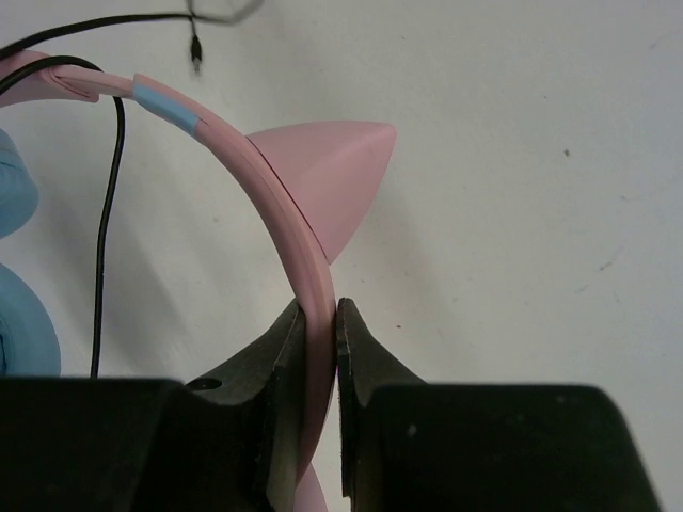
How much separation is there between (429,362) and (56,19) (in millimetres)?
377

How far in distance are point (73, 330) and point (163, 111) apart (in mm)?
221

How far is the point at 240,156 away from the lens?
0.392ft

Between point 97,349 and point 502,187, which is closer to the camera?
point 97,349

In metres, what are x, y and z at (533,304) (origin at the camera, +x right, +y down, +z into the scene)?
(0.168, 0.037, 0.365)

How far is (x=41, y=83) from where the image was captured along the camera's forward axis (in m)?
0.138

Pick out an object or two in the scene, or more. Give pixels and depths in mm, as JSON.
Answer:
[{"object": "headphones", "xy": [288, 224], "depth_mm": 120}]

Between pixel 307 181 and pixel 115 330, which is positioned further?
pixel 115 330

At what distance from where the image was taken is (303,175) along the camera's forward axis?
0.411 ft

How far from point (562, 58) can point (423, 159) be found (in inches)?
7.14

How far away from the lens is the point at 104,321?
0.287 meters

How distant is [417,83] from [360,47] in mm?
57

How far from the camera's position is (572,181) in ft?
1.259

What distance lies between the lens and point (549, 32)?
1.277 feet

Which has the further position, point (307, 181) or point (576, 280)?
point (576, 280)

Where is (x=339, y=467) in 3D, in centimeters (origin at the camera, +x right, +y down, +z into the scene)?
(-0.2, 15.6, 31.7)

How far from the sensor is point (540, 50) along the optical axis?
0.386 metres

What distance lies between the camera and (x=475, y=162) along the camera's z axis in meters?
0.362
